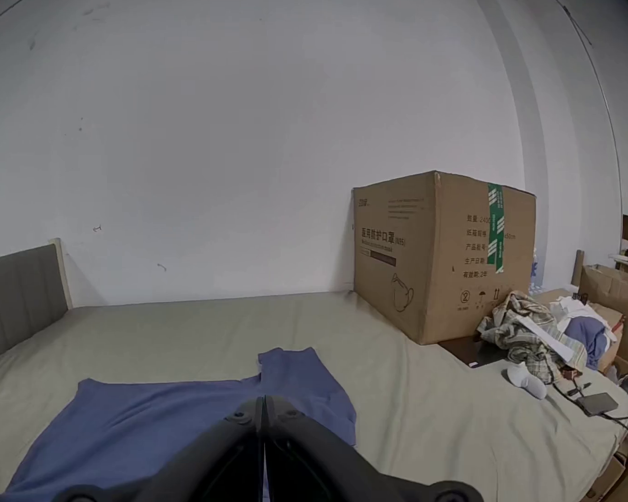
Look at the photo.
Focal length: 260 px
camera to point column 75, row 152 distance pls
0.873 m
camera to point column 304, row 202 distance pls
1.179 m
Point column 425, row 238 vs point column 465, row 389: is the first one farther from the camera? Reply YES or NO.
YES
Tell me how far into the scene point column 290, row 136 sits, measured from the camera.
1.119 m
